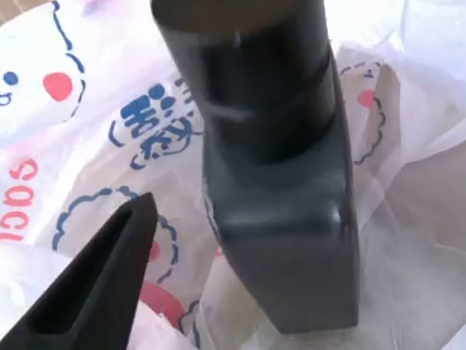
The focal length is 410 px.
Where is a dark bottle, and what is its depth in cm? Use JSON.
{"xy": [270, 113], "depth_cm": 7.7}
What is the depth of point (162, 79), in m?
0.205
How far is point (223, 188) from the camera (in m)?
0.093
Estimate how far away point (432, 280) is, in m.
0.173
